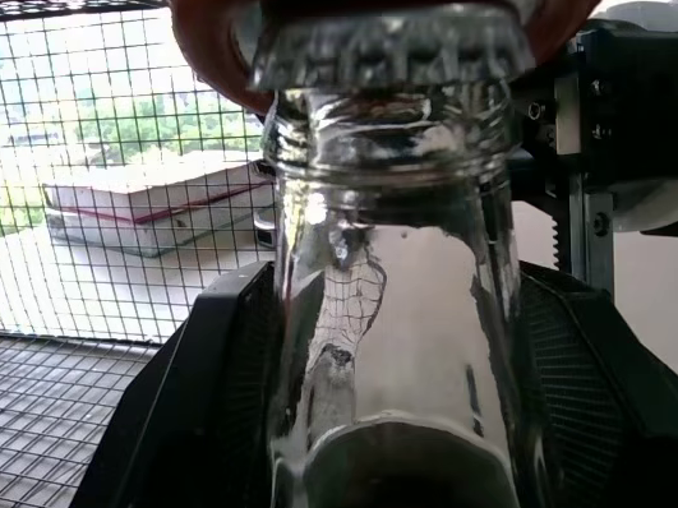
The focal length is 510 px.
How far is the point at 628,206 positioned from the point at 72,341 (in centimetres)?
43.3

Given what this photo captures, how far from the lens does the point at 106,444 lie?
0.202ft

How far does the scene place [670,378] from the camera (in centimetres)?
6.2

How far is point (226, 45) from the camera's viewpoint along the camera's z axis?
0.220ft

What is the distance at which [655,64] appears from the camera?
12.3cm

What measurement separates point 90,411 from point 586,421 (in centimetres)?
35.8

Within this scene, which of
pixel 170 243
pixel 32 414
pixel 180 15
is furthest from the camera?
pixel 170 243

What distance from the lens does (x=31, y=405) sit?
355 mm

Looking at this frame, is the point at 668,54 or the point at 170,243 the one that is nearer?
the point at 668,54

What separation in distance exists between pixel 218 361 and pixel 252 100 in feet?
0.126

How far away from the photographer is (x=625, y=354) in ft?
0.212

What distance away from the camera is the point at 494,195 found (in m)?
0.070

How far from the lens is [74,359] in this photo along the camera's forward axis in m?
0.404

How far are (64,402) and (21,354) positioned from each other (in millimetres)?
98

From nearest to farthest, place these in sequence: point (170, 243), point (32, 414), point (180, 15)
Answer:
point (180, 15) → point (32, 414) → point (170, 243)

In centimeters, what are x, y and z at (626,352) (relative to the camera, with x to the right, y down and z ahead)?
(3.7, 1.3, 6.5)

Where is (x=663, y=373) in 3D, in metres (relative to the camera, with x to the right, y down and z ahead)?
(0.041, 0.015, 0.062)

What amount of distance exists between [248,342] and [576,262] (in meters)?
0.110

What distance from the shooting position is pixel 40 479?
295mm

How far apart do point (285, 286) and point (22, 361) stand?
0.425m

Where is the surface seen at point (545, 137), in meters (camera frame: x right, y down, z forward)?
(0.055, -0.031, 0.133)

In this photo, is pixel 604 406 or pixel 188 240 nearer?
pixel 604 406
